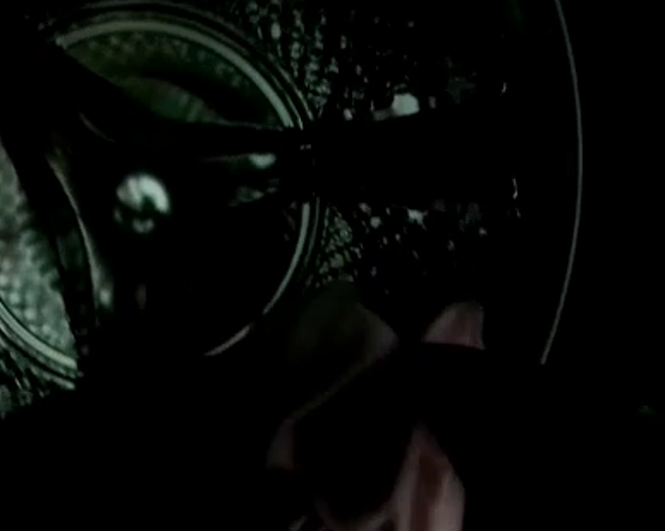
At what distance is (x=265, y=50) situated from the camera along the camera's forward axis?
27.9cm

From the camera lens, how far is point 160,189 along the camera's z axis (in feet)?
1.05

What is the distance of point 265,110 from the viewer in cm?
35.3

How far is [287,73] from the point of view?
301 millimetres

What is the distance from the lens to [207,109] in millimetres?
315

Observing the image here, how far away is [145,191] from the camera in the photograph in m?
0.31

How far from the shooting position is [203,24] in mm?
244

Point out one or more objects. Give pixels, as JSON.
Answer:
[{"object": "pink cloth", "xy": [432, 518]}, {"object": "drum", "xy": [24, 301]}]

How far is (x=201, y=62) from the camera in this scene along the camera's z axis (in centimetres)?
28.1
